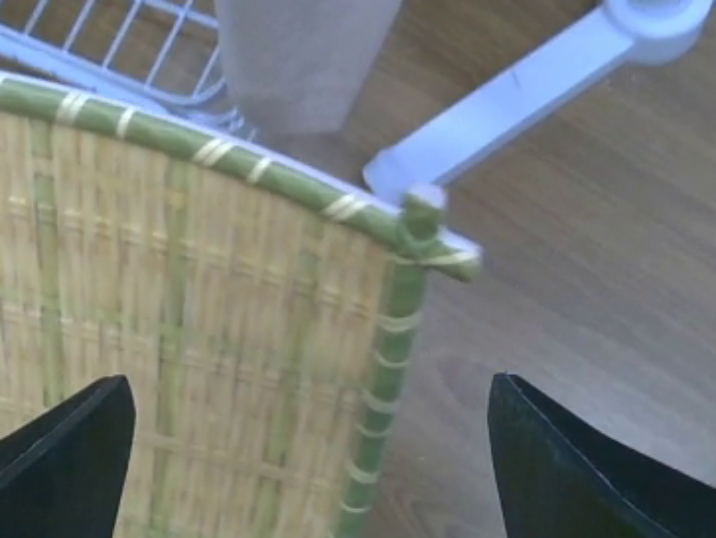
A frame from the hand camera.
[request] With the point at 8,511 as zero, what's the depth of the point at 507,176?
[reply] 34.3 centimetres
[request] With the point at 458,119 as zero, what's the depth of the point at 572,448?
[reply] -32.3 centimetres
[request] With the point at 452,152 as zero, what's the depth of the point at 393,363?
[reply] -23.1 centimetres
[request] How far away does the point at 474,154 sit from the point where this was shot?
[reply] 42.2 centimetres
